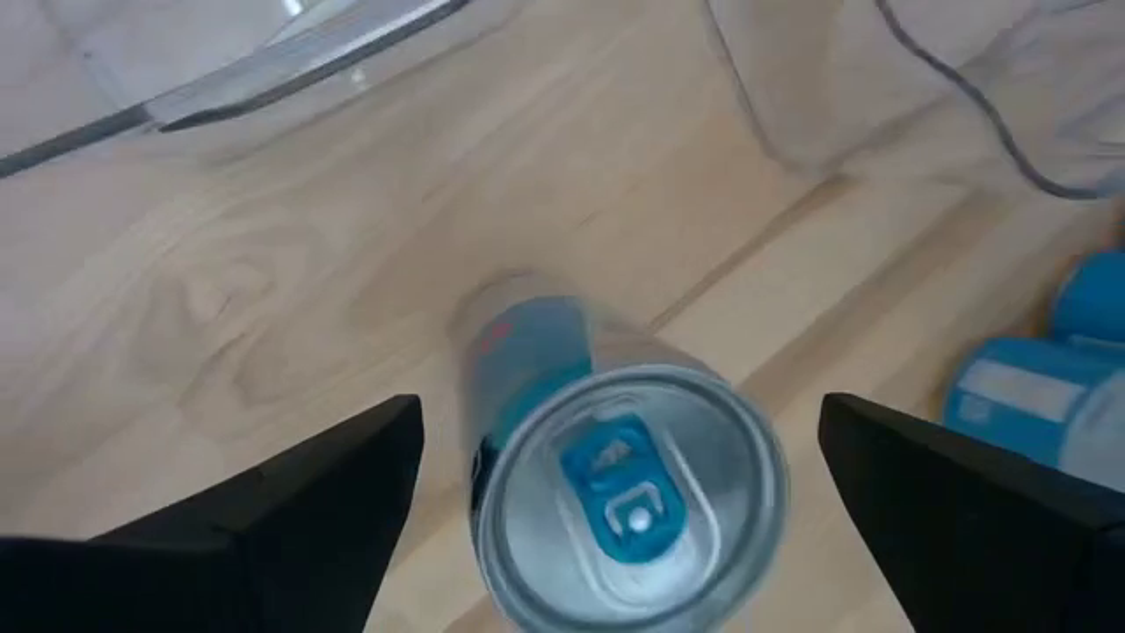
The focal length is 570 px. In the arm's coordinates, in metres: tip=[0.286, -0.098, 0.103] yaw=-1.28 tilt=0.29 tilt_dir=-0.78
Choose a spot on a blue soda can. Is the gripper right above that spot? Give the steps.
Blue soda can: pixel (630, 489)
Spot straight below the gripper: (619, 422)
Gap right in the picture ≈ -0.006 m
Gap up in the picture ≈ -0.003 m
Picture right, in the arm's axes = (cos(yaw), sin(yaw)) = (cos(-1.28), sin(-1.28)) = (0.287, -0.958)
Picture up, in the arm's axes = (-sin(yaw), cos(yaw)) = (0.958, 0.287)
Move = gap right × picture right + gap up × picture up = -0.006 × (0.287, -0.958) + (-0.003) × (0.958, 0.287) = (-0.005, 0.005) m
New position = tip + move = (0.286, -0.098) + (-0.005, 0.005) = (0.281, -0.093) m
Length of the move = √((-0.005)² + 0.005²) = 0.007 m
Lined up (within 0.02 m)? 0.007 < 0.02, so yes
